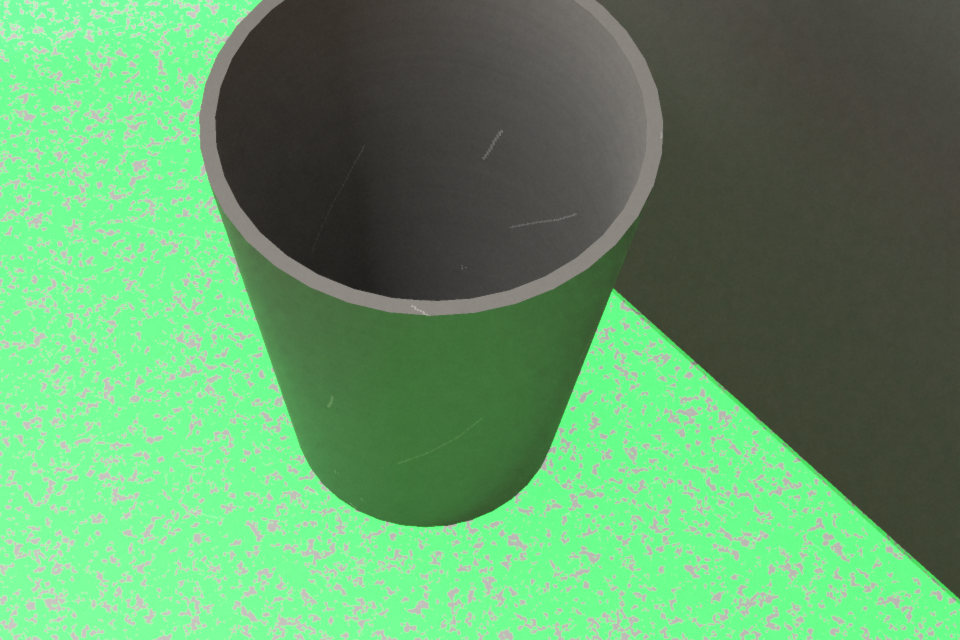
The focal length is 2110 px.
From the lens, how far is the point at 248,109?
415 mm

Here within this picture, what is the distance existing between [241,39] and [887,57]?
21.3 cm

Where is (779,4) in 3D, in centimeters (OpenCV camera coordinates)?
(8.2, -8.6, 57.5)

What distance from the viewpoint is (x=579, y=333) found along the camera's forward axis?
0.410 meters

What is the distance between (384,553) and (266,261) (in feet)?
0.364

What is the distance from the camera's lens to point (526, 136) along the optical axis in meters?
0.447

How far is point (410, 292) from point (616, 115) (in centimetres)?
9.9

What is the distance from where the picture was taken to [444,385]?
401 millimetres

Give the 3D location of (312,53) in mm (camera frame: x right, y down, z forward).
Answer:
(-34, -54, 425)

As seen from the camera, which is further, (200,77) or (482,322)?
(200,77)

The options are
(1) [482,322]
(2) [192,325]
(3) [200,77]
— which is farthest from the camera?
(3) [200,77]

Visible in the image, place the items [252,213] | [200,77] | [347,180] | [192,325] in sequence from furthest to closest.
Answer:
[200,77], [192,325], [347,180], [252,213]

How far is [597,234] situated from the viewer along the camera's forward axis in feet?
1.429

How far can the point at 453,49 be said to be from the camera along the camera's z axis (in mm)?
436

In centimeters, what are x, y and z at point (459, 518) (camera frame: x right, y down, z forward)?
(-0.5, 4.4, 47.1)

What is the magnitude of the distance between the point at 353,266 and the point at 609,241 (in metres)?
0.113

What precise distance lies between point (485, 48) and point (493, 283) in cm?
7.2

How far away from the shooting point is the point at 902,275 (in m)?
0.607

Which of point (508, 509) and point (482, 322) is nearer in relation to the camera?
point (482, 322)

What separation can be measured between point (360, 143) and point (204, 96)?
0.206 feet

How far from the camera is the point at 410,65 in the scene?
439 millimetres

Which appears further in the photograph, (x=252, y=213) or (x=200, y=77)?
(x=200, y=77)

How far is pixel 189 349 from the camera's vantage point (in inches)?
19.50
